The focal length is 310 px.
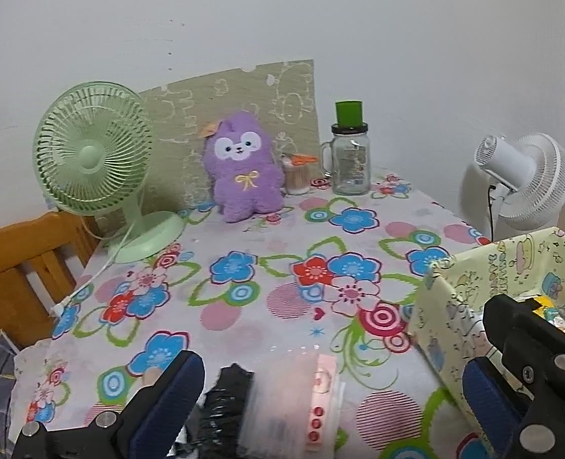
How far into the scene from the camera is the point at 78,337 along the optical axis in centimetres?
36.5

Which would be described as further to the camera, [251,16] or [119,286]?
[251,16]

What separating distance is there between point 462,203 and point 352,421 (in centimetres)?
84.3

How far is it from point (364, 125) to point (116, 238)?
0.540 metres

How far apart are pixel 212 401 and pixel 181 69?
0.608m

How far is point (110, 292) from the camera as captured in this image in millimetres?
451

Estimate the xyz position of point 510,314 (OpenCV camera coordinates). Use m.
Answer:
(0.072, 0.026, 0.077)

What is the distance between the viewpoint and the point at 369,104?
2.219 ft

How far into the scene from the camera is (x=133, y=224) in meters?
0.534

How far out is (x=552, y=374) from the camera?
0.148 ft

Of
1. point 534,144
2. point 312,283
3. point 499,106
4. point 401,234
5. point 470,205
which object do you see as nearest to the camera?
point 312,283

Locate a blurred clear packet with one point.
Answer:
[290,405]

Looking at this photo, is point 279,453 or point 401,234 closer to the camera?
point 279,453

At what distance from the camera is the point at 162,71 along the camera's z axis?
560 mm

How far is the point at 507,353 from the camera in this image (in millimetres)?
67

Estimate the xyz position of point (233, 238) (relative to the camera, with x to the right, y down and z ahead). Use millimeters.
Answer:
(-85, 14, 532)

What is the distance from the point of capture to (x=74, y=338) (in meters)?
0.365

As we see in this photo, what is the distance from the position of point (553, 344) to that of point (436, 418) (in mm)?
201
